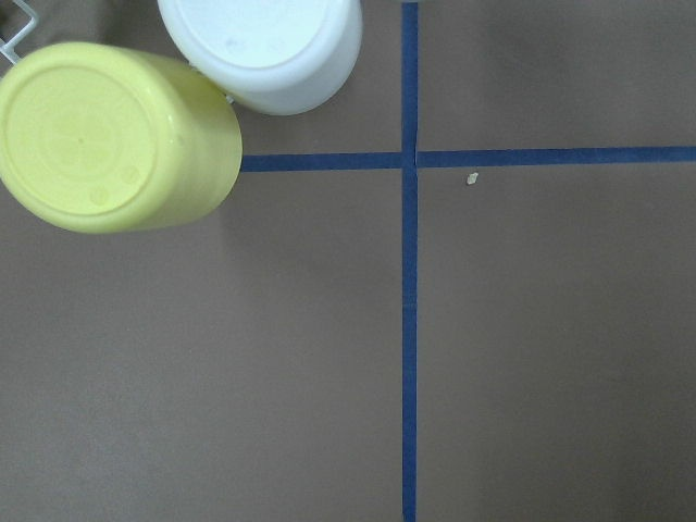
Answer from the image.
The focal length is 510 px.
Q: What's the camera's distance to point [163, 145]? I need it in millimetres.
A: 154 mm.
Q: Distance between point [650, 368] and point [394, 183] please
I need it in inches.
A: 8.6 in.
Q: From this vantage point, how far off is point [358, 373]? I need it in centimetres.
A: 33.8 cm.
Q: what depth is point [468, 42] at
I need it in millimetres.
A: 300 mm.
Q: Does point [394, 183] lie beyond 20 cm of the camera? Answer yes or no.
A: Yes.
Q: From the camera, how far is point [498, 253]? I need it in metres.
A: 0.326 m.
